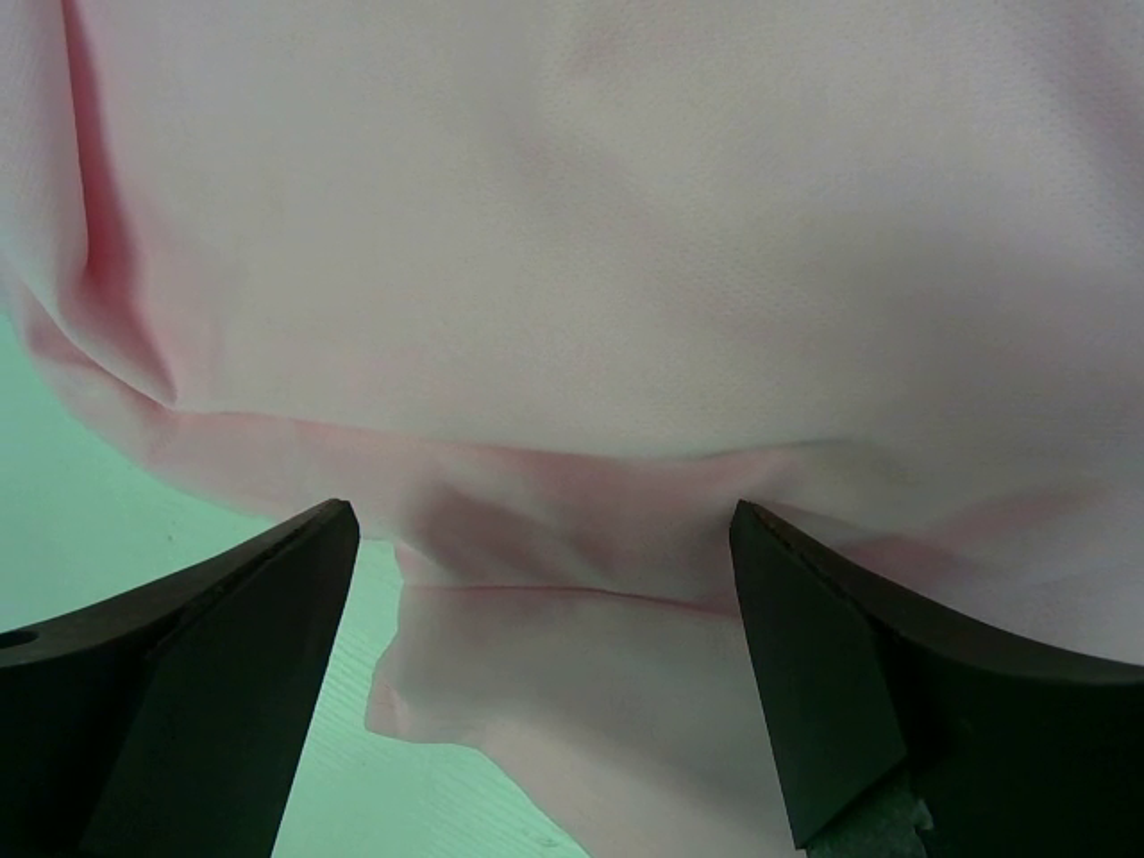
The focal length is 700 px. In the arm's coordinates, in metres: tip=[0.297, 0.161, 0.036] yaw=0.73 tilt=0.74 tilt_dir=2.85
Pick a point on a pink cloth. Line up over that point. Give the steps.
Pink cloth: at (542, 281)
Going straight down, the gripper lands at: (588, 484)
Error right in the picture ~ -0.012 m
Error up in the picture ~ 0.048 m
Picture right, in the arm's axes = (cos(yaw), sin(yaw)) = (cos(0.73), sin(0.73)) = (0.745, 0.667)
Picture up, in the arm's axes = (-sin(yaw), cos(yaw)) = (-0.667, 0.745)
Move = error right * picture right + error up * picture up = -0.012 * (0.745, 0.667) + 0.048 * (-0.667, 0.745) = (-0.041, 0.028) m
Target = tip + move = (0.297, 0.161) + (-0.041, 0.028) = (0.256, 0.189) m
Length of the move = sqrt((-0.041)**2 + 0.028**2) = 0.050 m
Lined up to begin with (within 0.02 m)? 0.050 >= 0.02, so no
